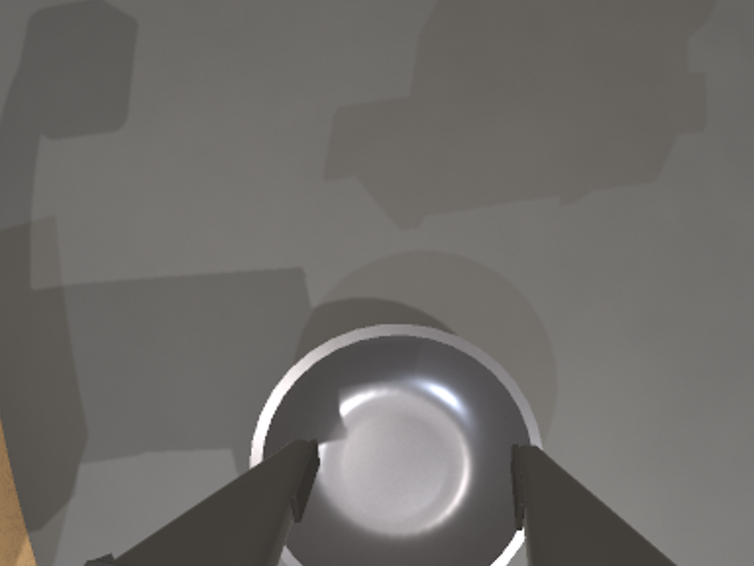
[INFO] forward gripper travel left to the bowl at (401, 462): 4.3 centimetres
[INFO] point (741, 97) lateral displacement from the fingertips: 12.0 centimetres to the right
[INFO] point (61, 99) left-right relation to gripper: left
[INFO] point (61, 99) ahead of fingertips along the approach axis: 8.0 centimetres
[INFO] fingertips to point (741, 97) along approach axis: 13.5 centimetres
[INFO] fingertip-to-point (493, 20) displacement: 2.0 centimetres to the right; 9.1 centimetres up; 12.4 centimetres forward
